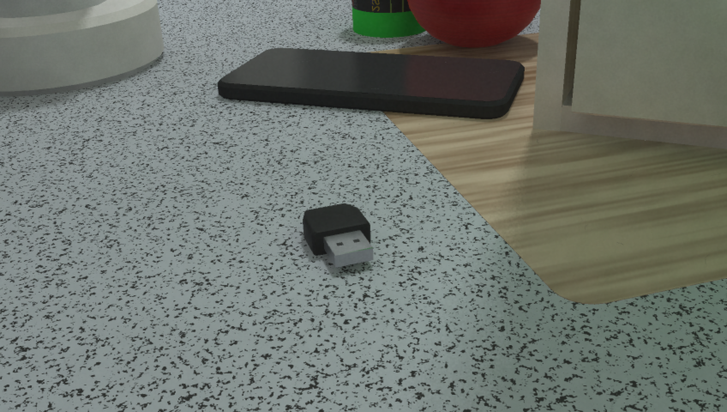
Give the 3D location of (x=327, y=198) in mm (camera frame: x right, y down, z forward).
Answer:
(-13, -3, 276)

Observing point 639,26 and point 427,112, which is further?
point 427,112

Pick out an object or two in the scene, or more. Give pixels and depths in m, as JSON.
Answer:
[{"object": "plug", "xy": [339, 233], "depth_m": 0.238}]

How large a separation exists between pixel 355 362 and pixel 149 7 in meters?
0.301

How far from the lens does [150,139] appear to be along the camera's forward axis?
334 millimetres

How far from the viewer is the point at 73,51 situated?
39.0cm

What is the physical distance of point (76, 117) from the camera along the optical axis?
14.32 inches

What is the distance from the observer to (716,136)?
30.2cm

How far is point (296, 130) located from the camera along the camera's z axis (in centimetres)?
33.8

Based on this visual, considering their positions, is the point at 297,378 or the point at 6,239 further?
the point at 6,239

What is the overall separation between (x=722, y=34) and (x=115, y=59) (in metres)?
0.289

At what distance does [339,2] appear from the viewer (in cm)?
57.2

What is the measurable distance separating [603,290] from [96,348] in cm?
13.8

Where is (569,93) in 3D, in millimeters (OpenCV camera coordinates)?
(88, -48, 333)

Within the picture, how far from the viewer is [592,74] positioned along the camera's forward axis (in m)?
0.298

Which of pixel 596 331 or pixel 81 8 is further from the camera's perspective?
pixel 81 8

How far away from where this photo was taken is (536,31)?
1.560 feet

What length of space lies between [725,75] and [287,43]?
0.871 feet
